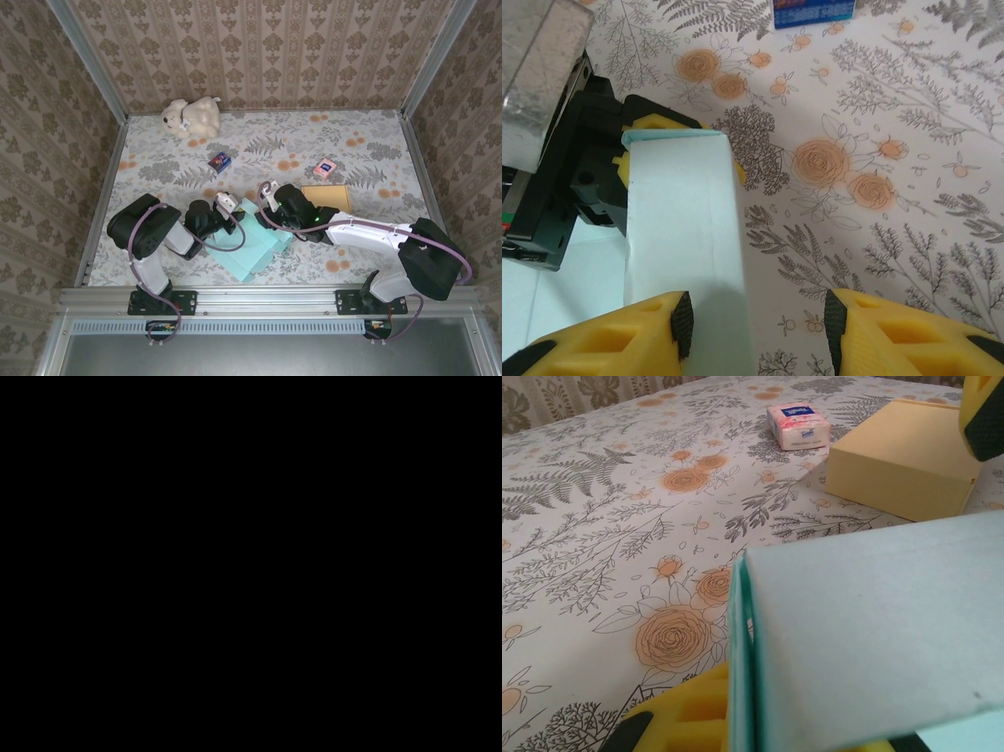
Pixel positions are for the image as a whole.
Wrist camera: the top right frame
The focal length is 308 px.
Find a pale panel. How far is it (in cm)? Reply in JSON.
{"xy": [683, 236], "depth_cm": 10.9}
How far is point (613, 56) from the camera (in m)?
0.296
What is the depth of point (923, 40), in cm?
26.8
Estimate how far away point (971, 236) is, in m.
0.196
